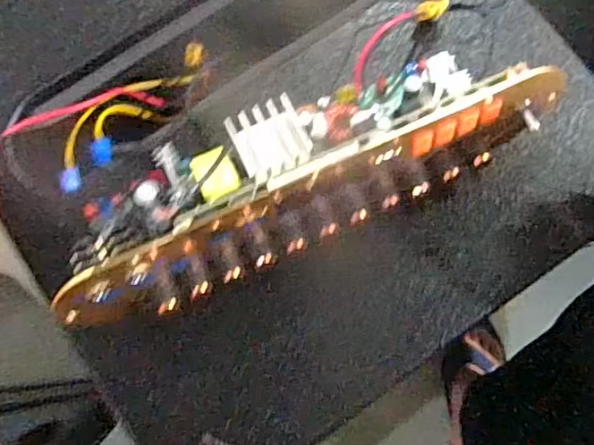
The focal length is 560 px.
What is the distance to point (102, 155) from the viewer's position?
324 mm

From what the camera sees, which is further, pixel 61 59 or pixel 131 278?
pixel 61 59

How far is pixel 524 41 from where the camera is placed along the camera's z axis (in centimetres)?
36.3

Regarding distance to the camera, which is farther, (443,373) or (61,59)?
(443,373)

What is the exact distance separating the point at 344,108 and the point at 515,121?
3.84 inches

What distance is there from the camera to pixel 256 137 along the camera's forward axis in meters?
0.318

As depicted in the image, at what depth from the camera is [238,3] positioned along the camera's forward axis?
16.27 inches

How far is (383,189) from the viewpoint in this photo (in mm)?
317

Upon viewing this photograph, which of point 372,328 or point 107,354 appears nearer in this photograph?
point 107,354

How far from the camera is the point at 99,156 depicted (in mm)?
323

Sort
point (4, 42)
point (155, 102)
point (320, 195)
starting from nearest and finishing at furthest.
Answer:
point (320, 195) < point (4, 42) < point (155, 102)

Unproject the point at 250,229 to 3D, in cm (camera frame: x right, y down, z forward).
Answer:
(-2.5, 0.4, 31.0)

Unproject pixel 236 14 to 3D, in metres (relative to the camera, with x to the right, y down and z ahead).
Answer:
(-0.044, -0.153, 0.416)

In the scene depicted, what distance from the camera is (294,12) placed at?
1.371 ft

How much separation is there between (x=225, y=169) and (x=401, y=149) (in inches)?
3.79

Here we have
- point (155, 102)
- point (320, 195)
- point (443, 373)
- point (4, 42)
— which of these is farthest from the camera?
point (443, 373)

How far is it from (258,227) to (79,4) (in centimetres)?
20.6

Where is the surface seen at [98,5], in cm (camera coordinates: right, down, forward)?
(-13.4, -14.6, 38.3)

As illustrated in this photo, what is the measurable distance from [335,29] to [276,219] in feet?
0.493

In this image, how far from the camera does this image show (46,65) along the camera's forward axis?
14.72 inches

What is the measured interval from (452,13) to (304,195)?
165mm

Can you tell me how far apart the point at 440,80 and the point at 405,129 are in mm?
70

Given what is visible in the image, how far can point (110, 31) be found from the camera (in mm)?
388
